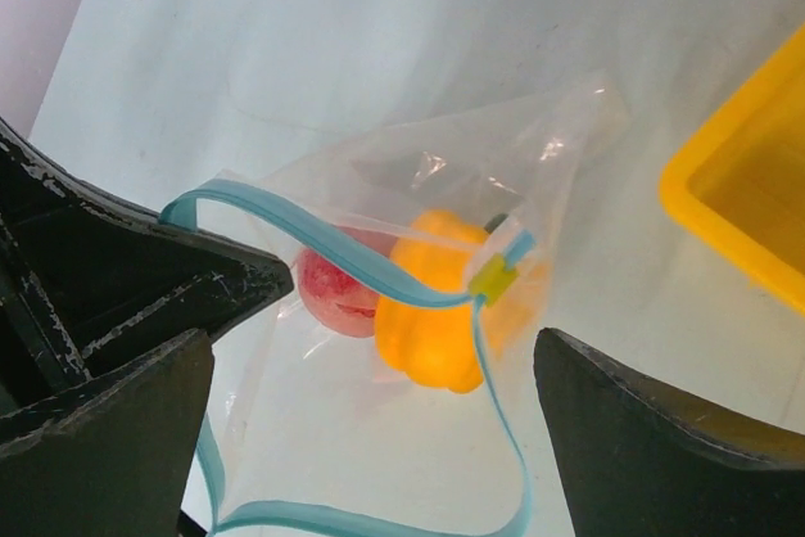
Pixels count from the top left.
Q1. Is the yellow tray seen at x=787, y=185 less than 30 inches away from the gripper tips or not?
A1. yes

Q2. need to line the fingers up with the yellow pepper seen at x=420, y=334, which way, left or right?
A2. right

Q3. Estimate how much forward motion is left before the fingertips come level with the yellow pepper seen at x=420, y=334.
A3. approximately 6.4 centimetres

